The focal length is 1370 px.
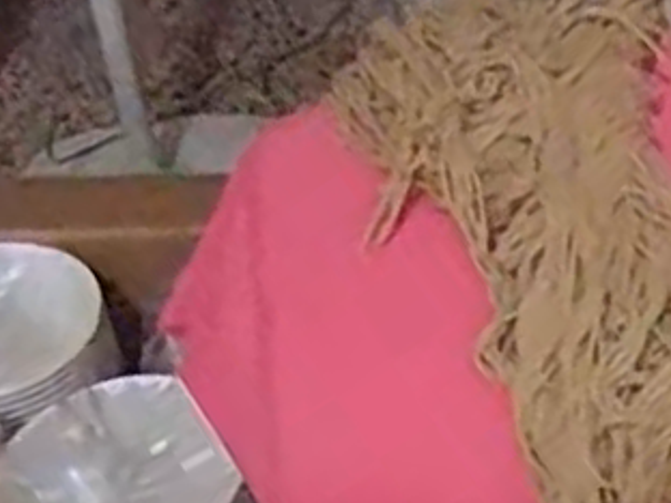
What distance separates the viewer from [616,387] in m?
0.440

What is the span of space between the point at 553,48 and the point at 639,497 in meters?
0.265

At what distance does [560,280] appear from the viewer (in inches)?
18.92

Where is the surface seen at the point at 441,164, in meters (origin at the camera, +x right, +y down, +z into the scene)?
(0.044, -0.036, 0.566)

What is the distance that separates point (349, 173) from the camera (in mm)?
610

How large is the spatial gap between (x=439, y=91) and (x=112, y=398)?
0.457 meters

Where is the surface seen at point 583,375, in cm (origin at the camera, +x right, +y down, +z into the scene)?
(8.3, 4.1, 45.2)

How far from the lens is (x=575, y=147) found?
0.519 meters

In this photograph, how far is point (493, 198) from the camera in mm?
537

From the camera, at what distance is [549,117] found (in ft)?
1.746

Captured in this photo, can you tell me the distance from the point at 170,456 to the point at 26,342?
0.186 metres

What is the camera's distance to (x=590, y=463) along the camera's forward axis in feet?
1.396

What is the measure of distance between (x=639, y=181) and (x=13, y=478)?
0.555 m

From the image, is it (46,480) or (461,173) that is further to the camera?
(46,480)

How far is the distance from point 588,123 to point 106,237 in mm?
663

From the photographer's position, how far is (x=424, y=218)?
1.926ft

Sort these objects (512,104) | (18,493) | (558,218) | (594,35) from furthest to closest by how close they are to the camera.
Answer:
(18,493)
(594,35)
(512,104)
(558,218)

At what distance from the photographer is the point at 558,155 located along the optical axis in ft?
1.695

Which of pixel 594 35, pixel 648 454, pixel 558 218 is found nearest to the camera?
pixel 648 454

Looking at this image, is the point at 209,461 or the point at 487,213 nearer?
the point at 487,213

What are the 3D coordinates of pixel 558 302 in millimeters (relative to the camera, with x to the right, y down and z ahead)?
(78, 18, 476)

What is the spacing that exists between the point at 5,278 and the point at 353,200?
1.878 feet

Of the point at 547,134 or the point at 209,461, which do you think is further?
the point at 209,461
